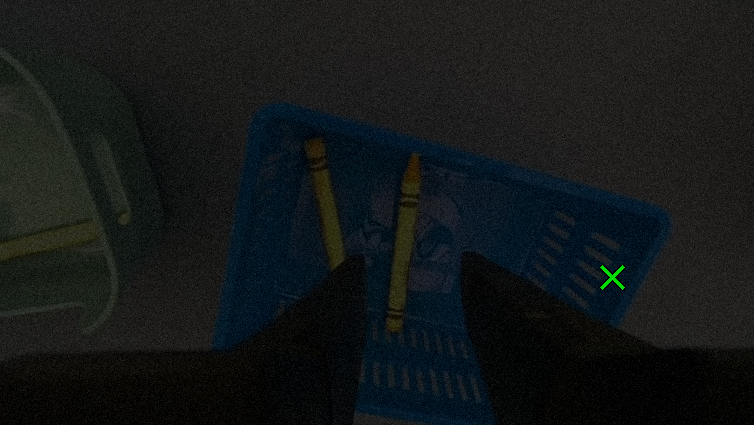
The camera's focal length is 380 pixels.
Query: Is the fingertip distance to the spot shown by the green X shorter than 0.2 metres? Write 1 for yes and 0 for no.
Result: 1
